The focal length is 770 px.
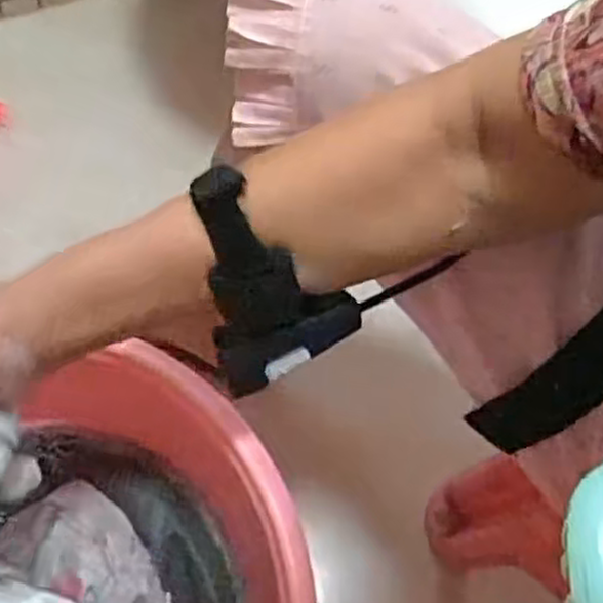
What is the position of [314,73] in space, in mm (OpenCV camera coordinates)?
(6, -112, 364)

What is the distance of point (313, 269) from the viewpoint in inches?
13.00

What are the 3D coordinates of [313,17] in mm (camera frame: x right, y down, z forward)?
(6, -136, 352)

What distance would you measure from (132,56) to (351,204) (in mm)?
705

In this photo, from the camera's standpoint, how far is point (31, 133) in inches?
33.48

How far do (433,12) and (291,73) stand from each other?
0.075m

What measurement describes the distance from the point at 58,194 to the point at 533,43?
68.9 centimetres

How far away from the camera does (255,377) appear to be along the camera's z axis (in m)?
0.374

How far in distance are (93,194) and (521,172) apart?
2.172 ft

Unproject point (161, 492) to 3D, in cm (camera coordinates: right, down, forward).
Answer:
(-9.5, 12.2, 54.2)

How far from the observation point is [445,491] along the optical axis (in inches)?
28.79

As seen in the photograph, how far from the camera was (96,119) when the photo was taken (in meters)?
0.871

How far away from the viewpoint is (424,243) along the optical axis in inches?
13.01

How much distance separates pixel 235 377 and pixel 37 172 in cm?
58.3

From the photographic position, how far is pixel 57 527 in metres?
0.514

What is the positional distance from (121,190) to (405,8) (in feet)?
1.956

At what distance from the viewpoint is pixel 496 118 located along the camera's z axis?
303mm

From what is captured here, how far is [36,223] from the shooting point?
85.1cm
